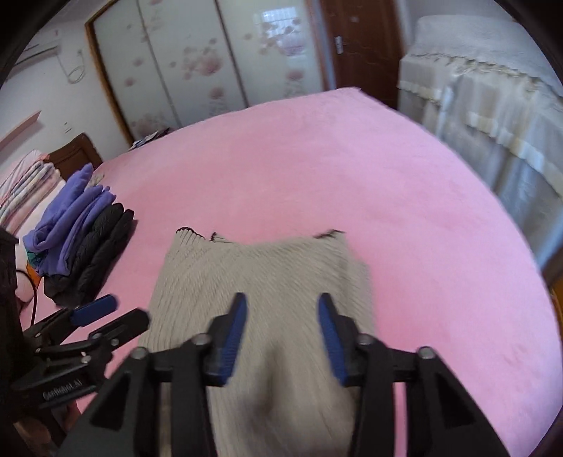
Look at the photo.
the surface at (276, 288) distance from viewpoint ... 25.1 cm
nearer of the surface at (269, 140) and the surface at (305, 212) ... The surface at (305, 212)
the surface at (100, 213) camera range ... 37.0 cm
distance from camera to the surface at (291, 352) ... 19.6 cm
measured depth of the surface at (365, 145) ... 44.7 cm
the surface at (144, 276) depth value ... 32.3 cm
